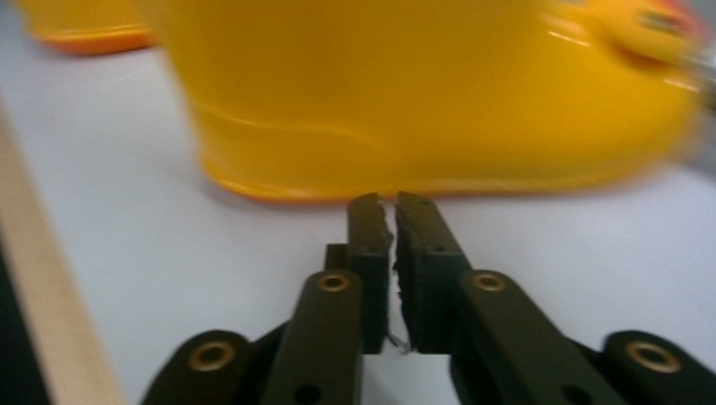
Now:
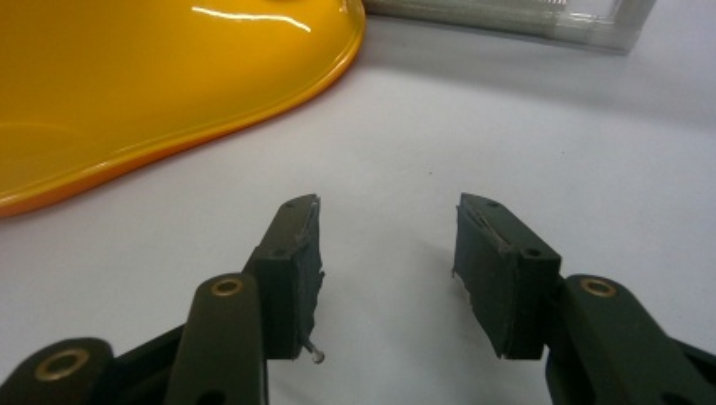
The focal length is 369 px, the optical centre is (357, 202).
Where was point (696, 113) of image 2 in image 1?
out of view
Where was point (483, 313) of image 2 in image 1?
on the gripper
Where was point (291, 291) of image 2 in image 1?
on the gripper
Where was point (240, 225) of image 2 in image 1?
hidden
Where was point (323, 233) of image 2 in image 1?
hidden
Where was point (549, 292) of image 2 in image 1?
on the gripper
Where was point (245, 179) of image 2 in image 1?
[519, 252]
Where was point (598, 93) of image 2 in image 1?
out of view
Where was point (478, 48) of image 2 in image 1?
out of view
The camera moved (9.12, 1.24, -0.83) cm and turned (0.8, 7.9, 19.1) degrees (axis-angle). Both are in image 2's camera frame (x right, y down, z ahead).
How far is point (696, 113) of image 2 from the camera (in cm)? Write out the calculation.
Same point in image 1: out of view, so can't triangulate
Depth ≈ 13.9 cm
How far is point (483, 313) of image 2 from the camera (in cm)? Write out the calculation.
Same point in image 1: it moves with the camera, so can't triangulate
Depth ≈ 8.0 cm
